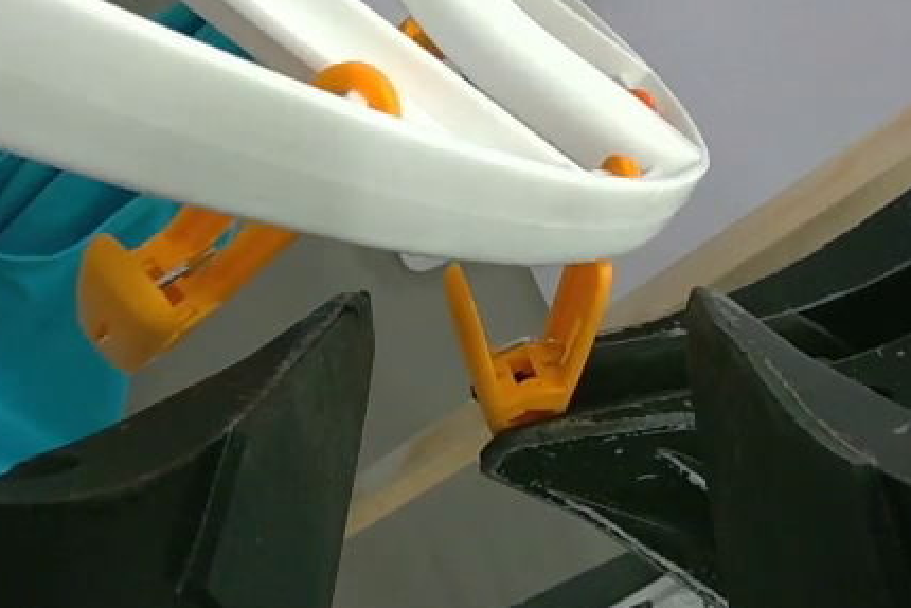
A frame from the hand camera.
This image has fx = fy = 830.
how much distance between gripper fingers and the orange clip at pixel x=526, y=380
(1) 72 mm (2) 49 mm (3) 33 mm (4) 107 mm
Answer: (3) 33 mm
